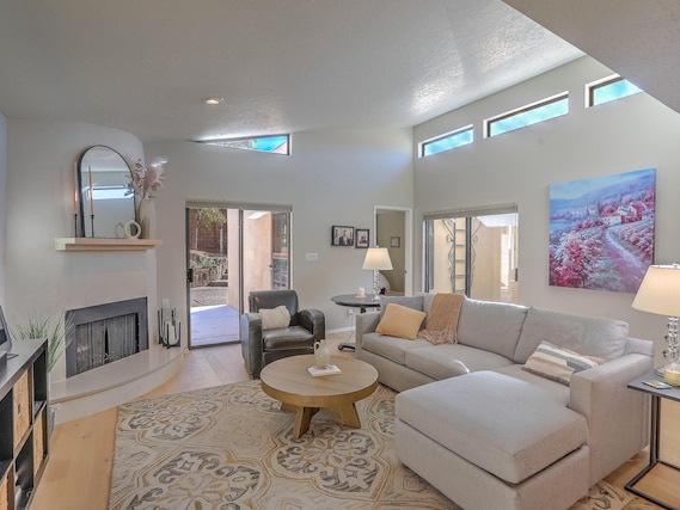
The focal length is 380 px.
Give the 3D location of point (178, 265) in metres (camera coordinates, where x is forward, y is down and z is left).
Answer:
(4.76, 0.14, 2.04)

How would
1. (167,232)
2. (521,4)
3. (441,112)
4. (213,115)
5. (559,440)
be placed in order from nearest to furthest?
(521,4)
(559,440)
(213,115)
(167,232)
(441,112)

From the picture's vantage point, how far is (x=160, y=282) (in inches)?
183

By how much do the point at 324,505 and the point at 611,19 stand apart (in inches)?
96.2

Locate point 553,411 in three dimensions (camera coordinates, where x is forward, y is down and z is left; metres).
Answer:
(1.98, 0.81, -1.10)

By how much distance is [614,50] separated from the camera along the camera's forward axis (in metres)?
1.57

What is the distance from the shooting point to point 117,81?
8.73 feet

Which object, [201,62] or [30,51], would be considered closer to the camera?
[30,51]

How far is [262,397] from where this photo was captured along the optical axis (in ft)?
11.0

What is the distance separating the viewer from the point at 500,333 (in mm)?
3245

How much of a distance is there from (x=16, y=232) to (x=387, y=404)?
3359 millimetres

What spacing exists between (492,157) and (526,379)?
135 inches

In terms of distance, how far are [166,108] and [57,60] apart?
3.68 feet

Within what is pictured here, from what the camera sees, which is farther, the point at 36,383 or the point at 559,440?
the point at 36,383

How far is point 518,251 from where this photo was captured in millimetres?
4909

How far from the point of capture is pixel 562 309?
4.46 m

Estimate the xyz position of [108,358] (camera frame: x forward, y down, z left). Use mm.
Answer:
(3739, 1034, 2308)

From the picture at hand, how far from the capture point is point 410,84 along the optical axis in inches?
154

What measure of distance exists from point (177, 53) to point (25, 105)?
1434 mm

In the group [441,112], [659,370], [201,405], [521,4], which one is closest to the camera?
[521,4]

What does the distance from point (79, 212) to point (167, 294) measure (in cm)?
160

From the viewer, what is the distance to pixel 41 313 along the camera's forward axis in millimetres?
3130

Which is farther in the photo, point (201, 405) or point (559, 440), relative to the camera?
point (201, 405)
